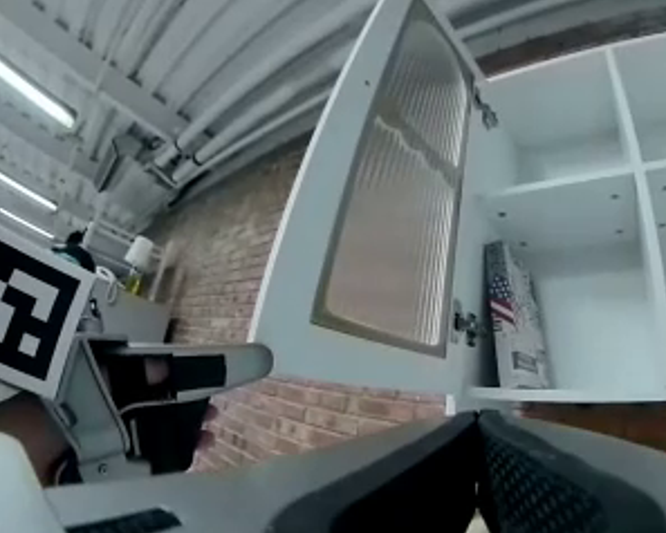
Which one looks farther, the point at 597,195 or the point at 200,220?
the point at 200,220

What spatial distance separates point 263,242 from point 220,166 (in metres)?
1.161

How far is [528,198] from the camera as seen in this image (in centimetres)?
45.8

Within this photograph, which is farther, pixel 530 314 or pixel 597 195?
pixel 530 314

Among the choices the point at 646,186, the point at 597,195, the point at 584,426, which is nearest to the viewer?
the point at 646,186

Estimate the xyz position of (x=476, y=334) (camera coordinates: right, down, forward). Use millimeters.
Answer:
(208, 108, 477)

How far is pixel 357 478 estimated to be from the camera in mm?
75

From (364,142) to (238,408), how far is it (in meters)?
1.239

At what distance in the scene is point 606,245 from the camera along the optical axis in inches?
19.72

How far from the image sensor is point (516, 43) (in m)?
0.993

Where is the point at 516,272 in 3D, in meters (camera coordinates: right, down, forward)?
(0.312, 0.014, 0.527)

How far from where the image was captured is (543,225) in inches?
20.16

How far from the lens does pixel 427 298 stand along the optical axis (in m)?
0.411

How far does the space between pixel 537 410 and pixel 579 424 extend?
9.2 cm

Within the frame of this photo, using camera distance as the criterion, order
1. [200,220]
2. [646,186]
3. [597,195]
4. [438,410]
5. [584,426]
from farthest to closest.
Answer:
[200,220], [438,410], [584,426], [597,195], [646,186]

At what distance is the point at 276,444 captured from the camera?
3.653ft

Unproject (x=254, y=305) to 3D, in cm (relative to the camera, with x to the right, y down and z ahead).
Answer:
(-32.3, 15.9, 149.2)

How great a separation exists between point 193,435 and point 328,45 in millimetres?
1702

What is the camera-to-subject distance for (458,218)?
1.577ft

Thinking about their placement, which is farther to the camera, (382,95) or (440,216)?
(440,216)

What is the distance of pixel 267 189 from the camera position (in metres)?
1.836

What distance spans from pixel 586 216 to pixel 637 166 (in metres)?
0.140

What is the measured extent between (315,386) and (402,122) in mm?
866
